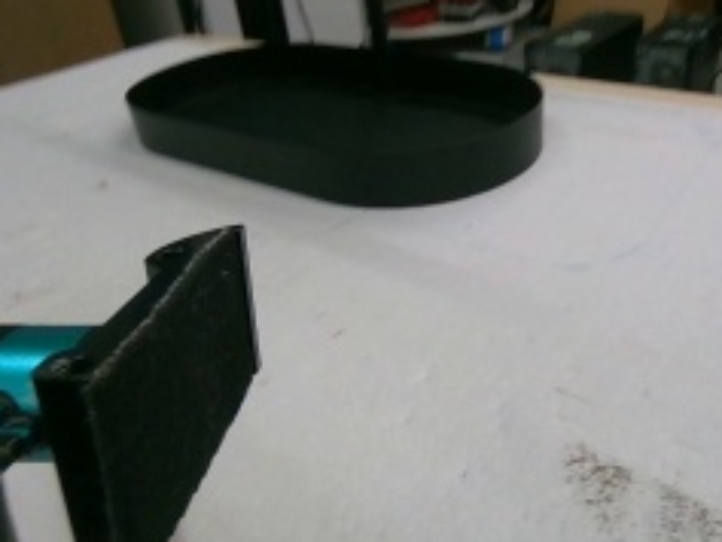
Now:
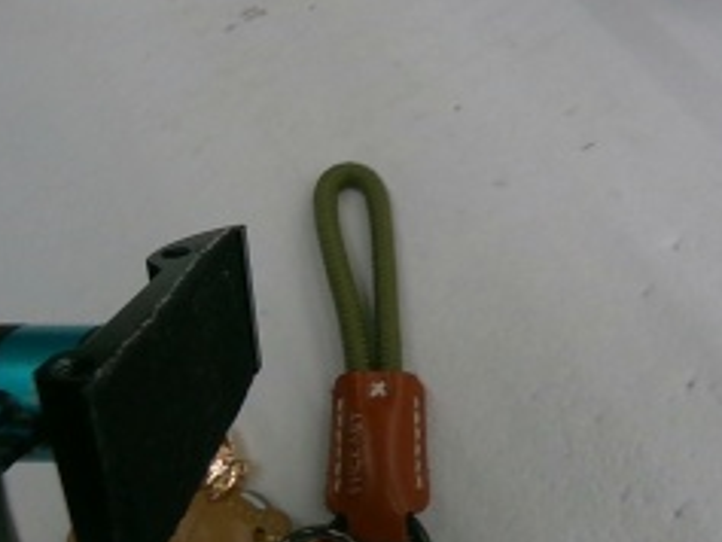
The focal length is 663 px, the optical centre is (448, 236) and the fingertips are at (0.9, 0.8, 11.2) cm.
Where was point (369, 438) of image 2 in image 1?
out of view
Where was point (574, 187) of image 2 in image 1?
[331, 364]
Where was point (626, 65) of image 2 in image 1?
[362, 273]
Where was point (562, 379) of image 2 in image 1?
[341, 510]
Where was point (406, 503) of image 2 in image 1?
out of view
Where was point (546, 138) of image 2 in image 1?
[302, 339]
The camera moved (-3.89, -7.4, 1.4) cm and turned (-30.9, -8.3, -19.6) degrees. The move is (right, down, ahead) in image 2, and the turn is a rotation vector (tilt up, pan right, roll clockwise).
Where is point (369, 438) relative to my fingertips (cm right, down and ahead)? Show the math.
In image 1: out of view, so can't triangulate
Depth ≈ 15.5 cm
Right of the camera = (x - centre x) × depth / focal length = (369 - 448) × 15.5 / 663 = -1.8 cm
Down from the camera = (y - centre y) × depth / focal length = (438 - 236) × 15.5 / 663 = 4.7 cm
Offset = (right, down, depth) - fingertips = (-1.8, 4.7, 15.5) - (0.9, 0.8, 11.2) = (-2.7, 3.9, 4.3) cm
Between the fingers? no
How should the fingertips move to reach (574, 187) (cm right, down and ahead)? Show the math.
In image 1: (331, 364)
Lens distortion: small
Without the rotation = (331, 364) rotated by (30.9, 8.3, 19.6) degrees = (451, -30)
Parallax in y = -30 - 187 = -217 px
Pixels from centre = -30 - 236 = -266 px
Depth = (focal length × move down - pixels from centre × move ahead) / parallax = (663 × (-7.4) - (-266) × 1.4) / (-217) = (-4906.2 - (-372.4)) / (-217) = -4533.8 / (-217) = 20.9 cm
Right of the camera = (x - centre x) × depth / focal length = (574 - 448) × 20.9 / 663 = 4.0 cm
Down from the camera = (y - centre y) × depth / focal length = (187 - 236) × 20.9 / 663 = -1.5 cm
Offset = (right, down, depth) - fingertips = (4.0, -1.5, 20.9) - (0.9, 0.8, 11.2) = (3.1, -2.3, 9.7) cm
Between the fingers? no
